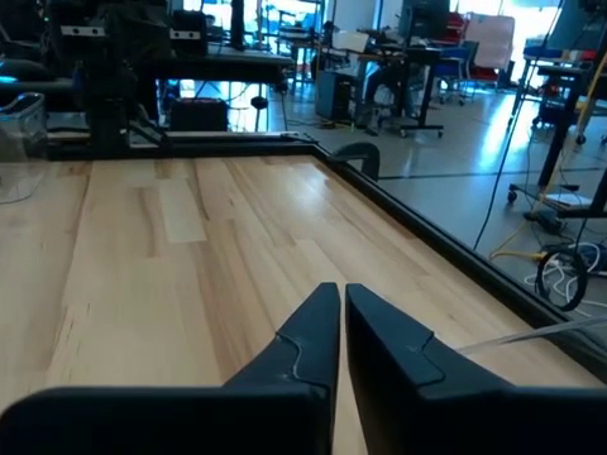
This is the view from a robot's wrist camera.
Find the depth of the spot at pixel [192, 277]. Round it. -> 0.4 m
For my depth test, please say which of the spot at pixel [429, 109] and the spot at pixel [496, 54] is the farther object. -> The spot at pixel [429, 109]
If I drew a straight line from the spot at pixel [573, 181] to the spot at pixel [192, 277], how long would it be? Round it. -> 3.5 m
What depth would a depth sensor at the camera report for the spot at pixel [268, 324]? Round it. -> 0.3 m
The spot at pixel [573, 181] is how far from the camera? Round it. -> 3.1 m
